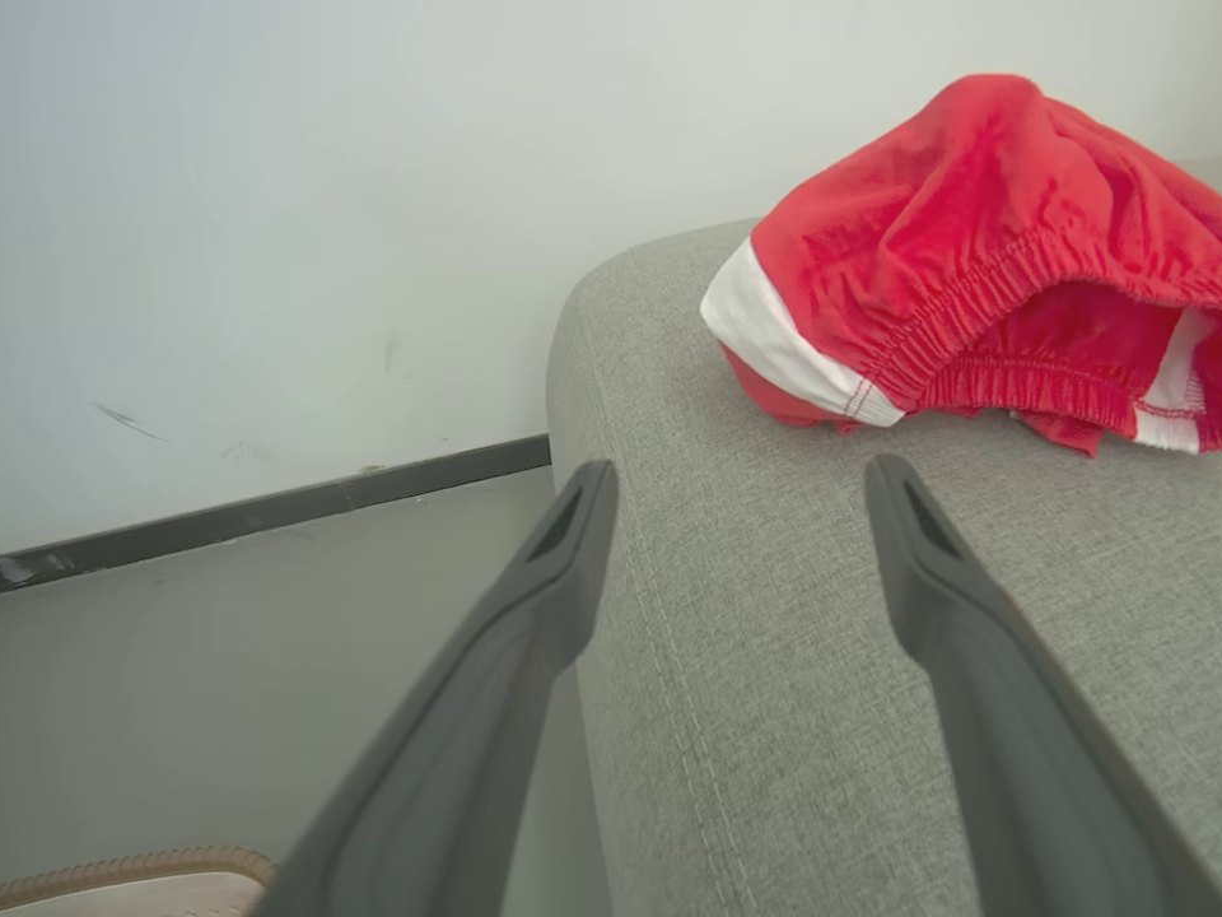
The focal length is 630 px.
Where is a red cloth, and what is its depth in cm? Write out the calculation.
Position in the image: (993, 259)
Edges: (999, 406), (1032, 84)
Size in pixels = sqrt((1032 - 999)**2 + (406 - 84)**2) = 324 px
True size ~ 9.2 cm
Distance from the camera = focal length * true size / size in pixels = 630 * 9.2 / 324 = 17.9 cm
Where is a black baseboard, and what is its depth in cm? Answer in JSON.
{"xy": [167, 536], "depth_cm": 71.2}
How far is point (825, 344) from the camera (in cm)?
20.0
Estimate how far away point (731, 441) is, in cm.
25.3
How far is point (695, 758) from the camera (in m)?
0.186
